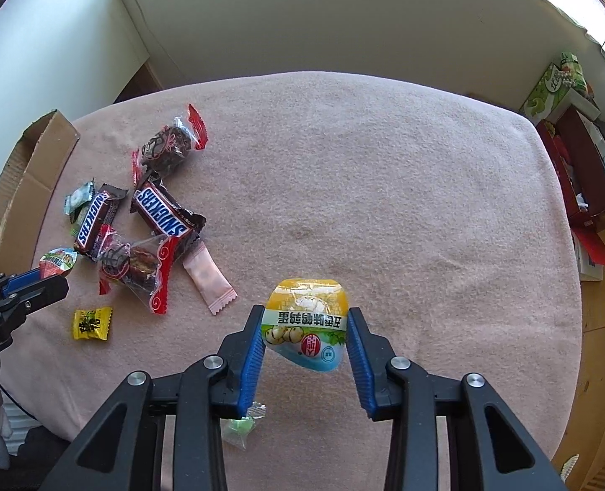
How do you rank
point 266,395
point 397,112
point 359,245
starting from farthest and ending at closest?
point 397,112 > point 359,245 > point 266,395

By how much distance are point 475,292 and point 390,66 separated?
64.7 cm

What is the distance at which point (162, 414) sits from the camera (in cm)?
6.1

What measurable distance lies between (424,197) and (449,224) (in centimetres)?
2.7

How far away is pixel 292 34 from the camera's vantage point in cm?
47.6

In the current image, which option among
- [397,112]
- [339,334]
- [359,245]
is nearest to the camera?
[339,334]

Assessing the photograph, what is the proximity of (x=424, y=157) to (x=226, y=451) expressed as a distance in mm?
263

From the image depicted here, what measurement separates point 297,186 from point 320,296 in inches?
3.82

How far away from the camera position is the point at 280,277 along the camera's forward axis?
16.2 cm

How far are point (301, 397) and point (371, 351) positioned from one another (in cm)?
7.9

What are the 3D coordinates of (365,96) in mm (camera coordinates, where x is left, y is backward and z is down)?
(-59, -208, -140)

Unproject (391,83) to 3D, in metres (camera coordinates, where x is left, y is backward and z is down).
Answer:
(-0.091, -0.214, -0.165)

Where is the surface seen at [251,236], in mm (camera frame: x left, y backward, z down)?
(35, -173, -6)

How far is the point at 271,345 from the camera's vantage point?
0.106 meters

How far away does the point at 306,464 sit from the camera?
0.120 metres

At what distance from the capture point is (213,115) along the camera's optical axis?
21.6cm

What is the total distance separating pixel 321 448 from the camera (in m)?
0.123

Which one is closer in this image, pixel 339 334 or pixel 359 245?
pixel 339 334

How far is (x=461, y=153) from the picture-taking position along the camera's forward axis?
18.4 centimetres

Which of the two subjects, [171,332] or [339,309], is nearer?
[339,309]

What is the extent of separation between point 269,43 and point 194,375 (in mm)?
704

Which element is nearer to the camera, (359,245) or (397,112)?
(359,245)

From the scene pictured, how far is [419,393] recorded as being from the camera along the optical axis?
6.0 cm
